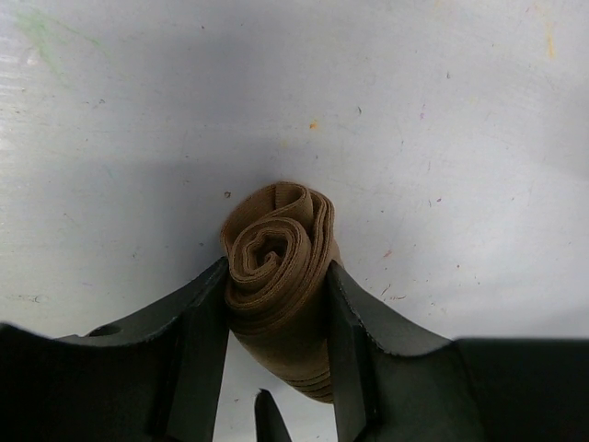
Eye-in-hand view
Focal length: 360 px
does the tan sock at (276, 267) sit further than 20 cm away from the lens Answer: nope
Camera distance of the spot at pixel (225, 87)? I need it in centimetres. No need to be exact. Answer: 12 cm
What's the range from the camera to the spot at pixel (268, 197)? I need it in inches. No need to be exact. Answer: 6 in
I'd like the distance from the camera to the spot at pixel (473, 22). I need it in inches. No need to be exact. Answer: 6 in
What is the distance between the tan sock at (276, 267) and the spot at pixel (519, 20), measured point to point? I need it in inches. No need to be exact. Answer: 6 in
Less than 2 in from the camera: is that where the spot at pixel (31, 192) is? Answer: nope
